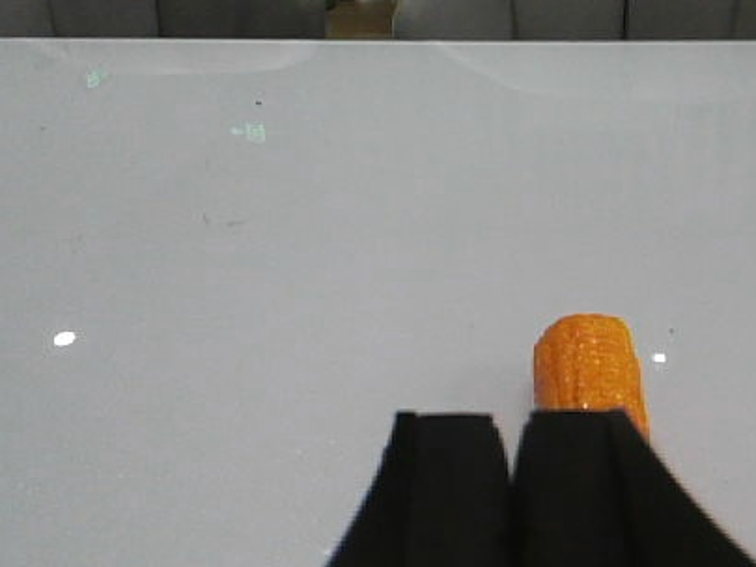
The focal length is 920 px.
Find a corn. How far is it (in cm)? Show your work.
Location: (585, 357)
Edge pixels: (534, 375), (639, 375)
Span in pixels = 639 - 534 = 105 px
Actual span ≈ 4.2 cm
Depth = focal length × actual span / span in pixels = 920 × 4.2 / 105 = 36.8 cm
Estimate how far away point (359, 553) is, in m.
0.092
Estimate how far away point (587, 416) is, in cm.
11.8
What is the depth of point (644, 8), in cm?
102.2
